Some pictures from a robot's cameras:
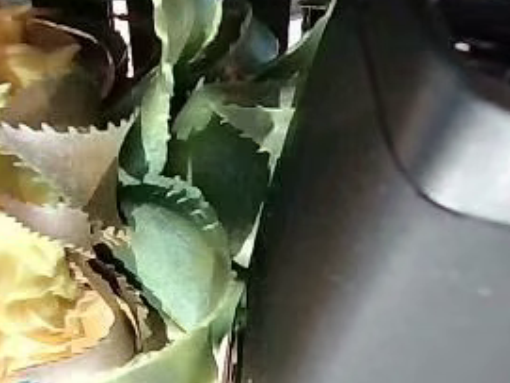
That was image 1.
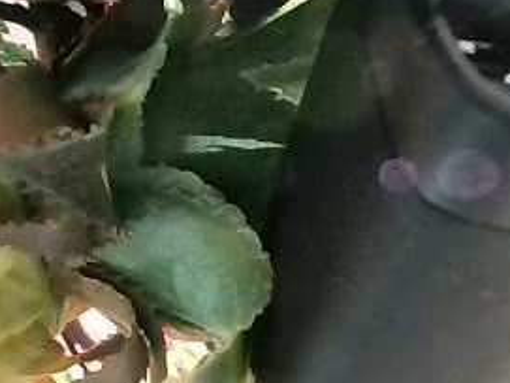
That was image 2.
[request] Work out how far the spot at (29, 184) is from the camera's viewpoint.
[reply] 3.0 in
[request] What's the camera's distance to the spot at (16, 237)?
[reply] 3.0 in
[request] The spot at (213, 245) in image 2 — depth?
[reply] 3.1 in
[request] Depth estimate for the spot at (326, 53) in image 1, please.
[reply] 2.6 in
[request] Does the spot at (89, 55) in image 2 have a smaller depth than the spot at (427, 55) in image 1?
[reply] no
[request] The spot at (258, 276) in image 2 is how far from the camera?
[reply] 3.1 in
